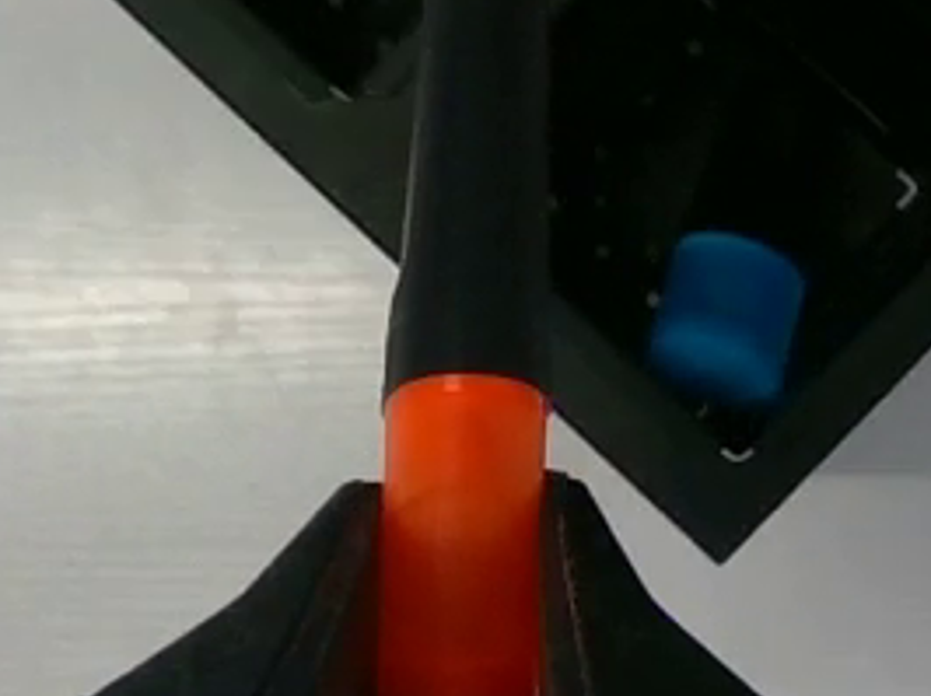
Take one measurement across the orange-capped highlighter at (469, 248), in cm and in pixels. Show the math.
Real size ~ 1.5 cm
Edges: (402, 247), (542, 251)
Apparent size = sqrt((542 - 402)**2 + (251 - 247)**2) = 140 px
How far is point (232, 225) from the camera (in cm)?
37.4
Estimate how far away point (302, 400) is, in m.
0.374
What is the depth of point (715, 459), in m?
0.233
